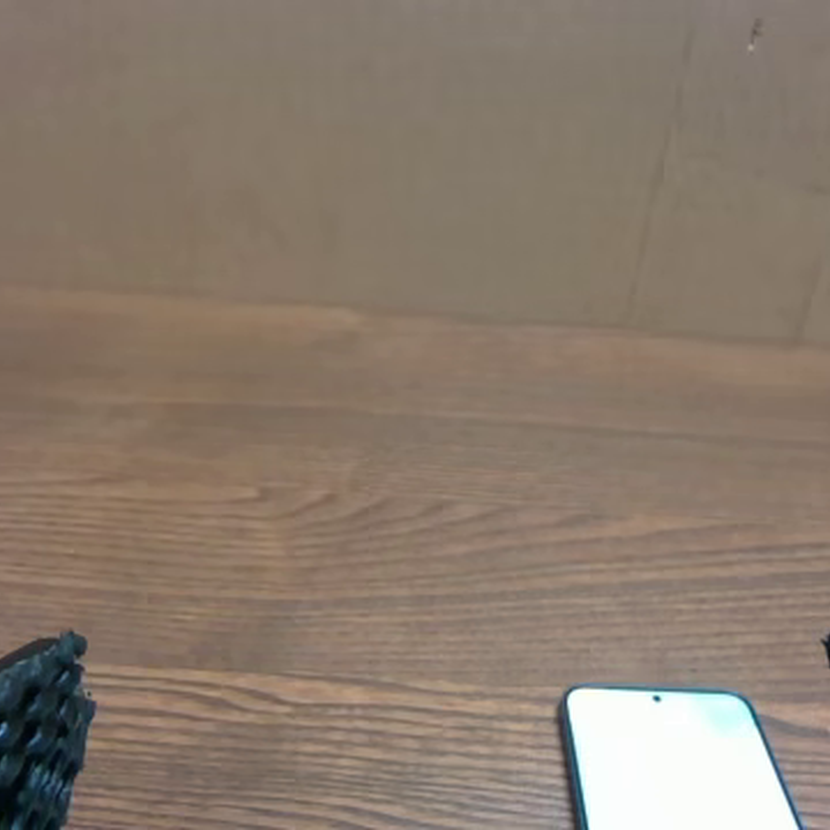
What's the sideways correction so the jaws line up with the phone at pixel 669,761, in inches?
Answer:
3.2 inches right
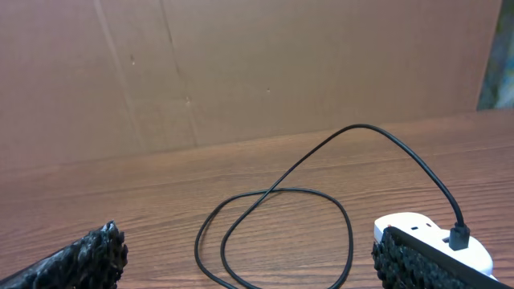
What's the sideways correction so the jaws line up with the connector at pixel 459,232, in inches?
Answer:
6.7 inches right
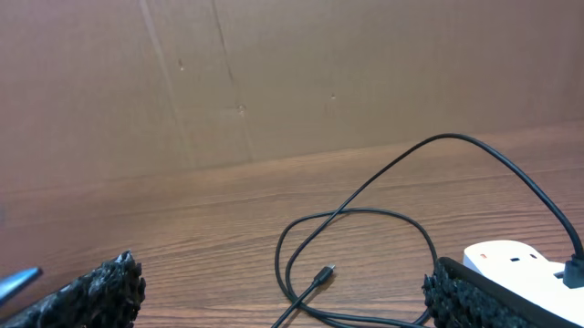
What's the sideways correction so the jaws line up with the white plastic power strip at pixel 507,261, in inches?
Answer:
8.0 inches right
